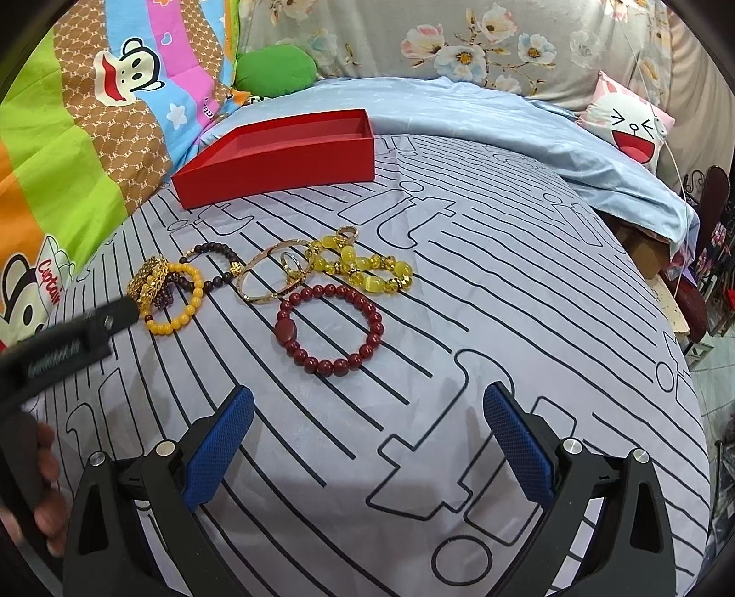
Operator: 20 inches: is pixel x=211, y=248 farther than that from the camera?
1) No
2) Yes
Robot: 1
Operator: pixel x=262, y=170 or pixel x=164, y=273 nearer to camera
1) pixel x=164, y=273
2) pixel x=262, y=170
Robot: 1
Operator: What's farther from the viewpoint: pixel x=278, y=374 or pixel x=308, y=439?
1) pixel x=308, y=439
2) pixel x=278, y=374
Robot: 2
Operator: Pixel x=609, y=284 and pixel x=287, y=480: which of them is farther from the lens?
1) pixel x=609, y=284
2) pixel x=287, y=480
Robot: 1
